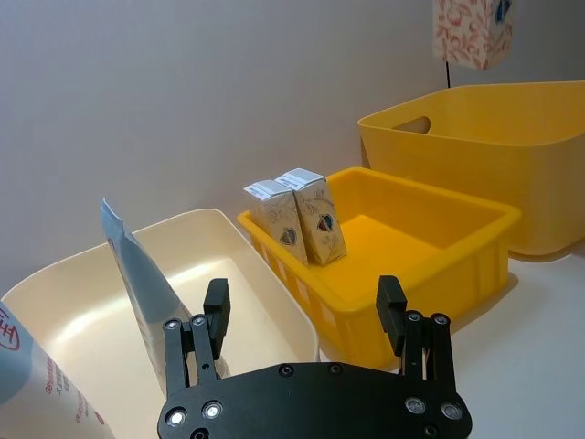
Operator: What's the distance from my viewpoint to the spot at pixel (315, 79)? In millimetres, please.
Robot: Maybe 483 millimetres.
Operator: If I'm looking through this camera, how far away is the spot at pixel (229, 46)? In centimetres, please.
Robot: Roughly 43.0 centimetres from the viewpoint.
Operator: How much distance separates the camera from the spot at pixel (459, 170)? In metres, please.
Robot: Somewhere near 0.359 metres.
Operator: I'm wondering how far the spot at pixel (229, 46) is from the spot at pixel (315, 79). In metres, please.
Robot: 0.121 metres or so.
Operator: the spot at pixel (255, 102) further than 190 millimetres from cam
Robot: yep
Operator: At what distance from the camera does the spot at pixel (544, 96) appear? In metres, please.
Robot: The depth is 0.450 metres.
